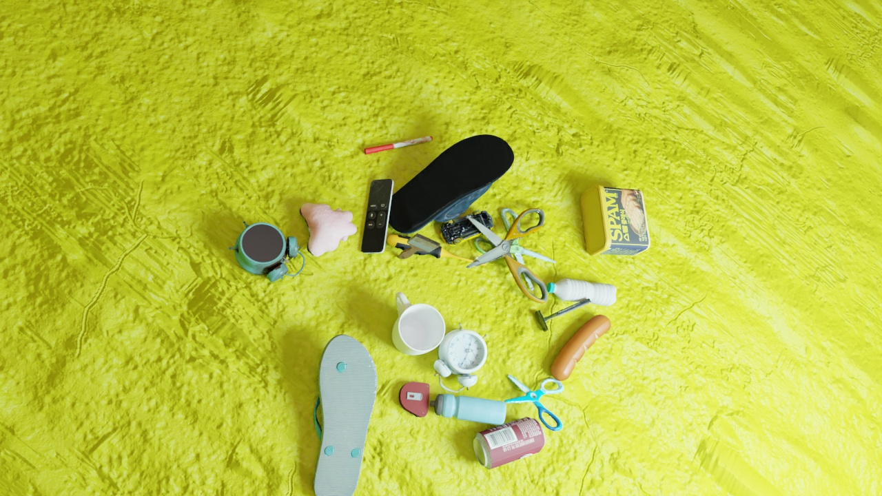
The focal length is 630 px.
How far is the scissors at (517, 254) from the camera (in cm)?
123.2
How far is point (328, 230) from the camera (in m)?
1.10
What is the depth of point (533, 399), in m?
1.12
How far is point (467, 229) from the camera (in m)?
1.19
